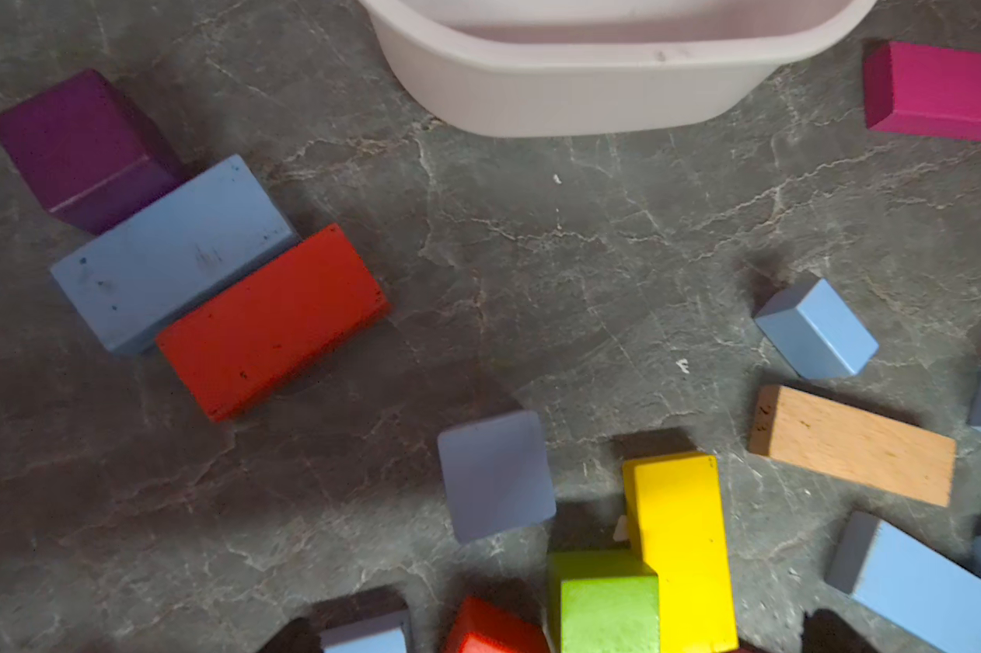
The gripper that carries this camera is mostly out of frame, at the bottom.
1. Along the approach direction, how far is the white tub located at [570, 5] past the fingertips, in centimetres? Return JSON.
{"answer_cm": 17.0}
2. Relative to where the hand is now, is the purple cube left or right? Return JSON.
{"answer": "left"}
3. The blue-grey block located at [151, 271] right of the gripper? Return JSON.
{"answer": false}
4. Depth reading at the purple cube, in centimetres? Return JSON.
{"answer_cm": 14.1}
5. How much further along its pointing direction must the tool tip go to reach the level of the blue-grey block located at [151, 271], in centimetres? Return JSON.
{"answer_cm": 8.4}
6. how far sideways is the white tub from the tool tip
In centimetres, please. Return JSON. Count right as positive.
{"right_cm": 0.3}
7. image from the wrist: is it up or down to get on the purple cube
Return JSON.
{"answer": "up"}
